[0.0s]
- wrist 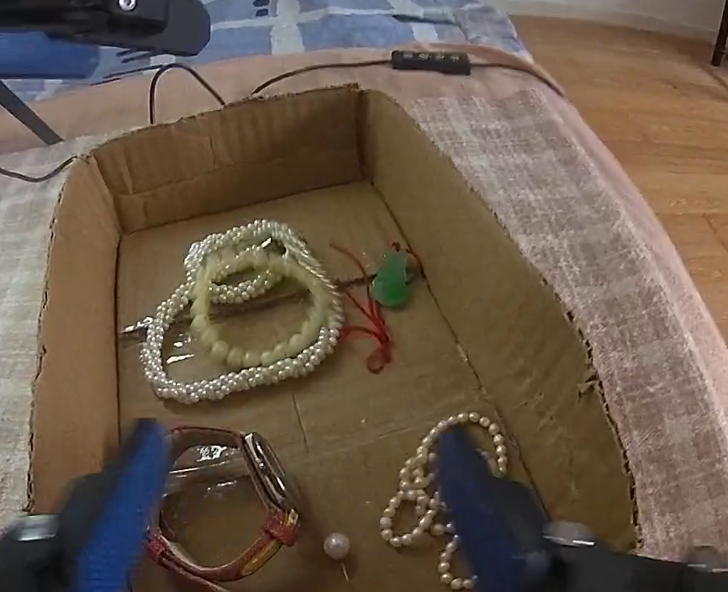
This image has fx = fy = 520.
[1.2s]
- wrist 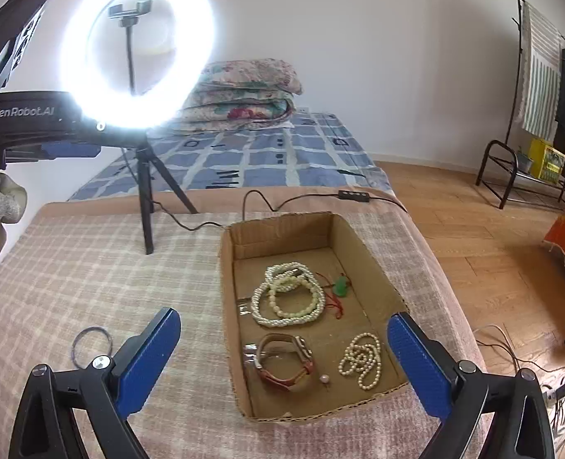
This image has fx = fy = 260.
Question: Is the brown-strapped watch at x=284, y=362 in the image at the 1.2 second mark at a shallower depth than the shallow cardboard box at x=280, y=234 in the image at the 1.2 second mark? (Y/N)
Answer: Y.

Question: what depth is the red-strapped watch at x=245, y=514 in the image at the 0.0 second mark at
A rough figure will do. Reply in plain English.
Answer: The camera's distance to the red-strapped watch at x=245, y=514 in the image at the 0.0 second mark comes out to 176 mm.

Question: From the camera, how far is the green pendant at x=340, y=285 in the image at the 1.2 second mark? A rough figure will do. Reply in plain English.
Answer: The image puts the green pendant at x=340, y=285 in the image at the 1.2 second mark at a depth of 323 mm.

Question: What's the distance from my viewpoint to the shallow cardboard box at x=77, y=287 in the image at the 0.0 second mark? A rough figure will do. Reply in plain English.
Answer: Measured from the camera, the shallow cardboard box at x=77, y=287 in the image at the 0.0 second mark is 202 mm away.

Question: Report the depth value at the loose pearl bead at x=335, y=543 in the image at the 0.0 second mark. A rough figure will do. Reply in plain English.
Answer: The image puts the loose pearl bead at x=335, y=543 in the image at the 0.0 second mark at a depth of 167 mm.

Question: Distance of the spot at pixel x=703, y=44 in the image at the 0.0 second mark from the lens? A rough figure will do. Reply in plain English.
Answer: The image puts the spot at pixel x=703, y=44 in the image at the 0.0 second mark at a depth of 1434 mm.

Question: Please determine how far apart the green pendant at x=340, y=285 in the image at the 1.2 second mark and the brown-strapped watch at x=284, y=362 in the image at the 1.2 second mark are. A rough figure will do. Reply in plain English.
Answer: distance from the green pendant at x=340, y=285 in the image at the 1.2 second mark to the brown-strapped watch at x=284, y=362 in the image at the 1.2 second mark is roughly 127 mm

